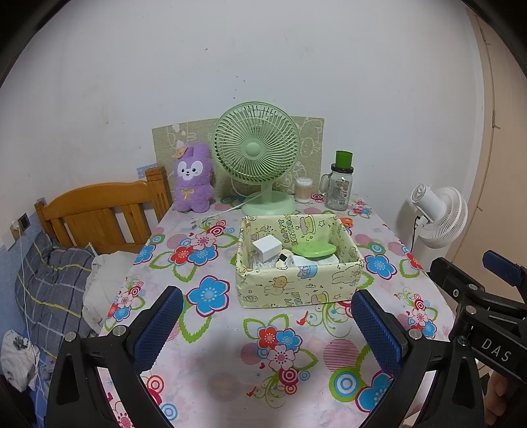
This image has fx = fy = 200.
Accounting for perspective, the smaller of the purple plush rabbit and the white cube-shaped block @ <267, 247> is the white cube-shaped block.
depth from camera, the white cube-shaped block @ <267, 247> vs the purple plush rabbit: closer
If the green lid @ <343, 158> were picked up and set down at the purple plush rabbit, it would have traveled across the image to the left.
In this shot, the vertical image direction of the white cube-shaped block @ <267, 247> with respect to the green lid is down.
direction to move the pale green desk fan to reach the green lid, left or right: right
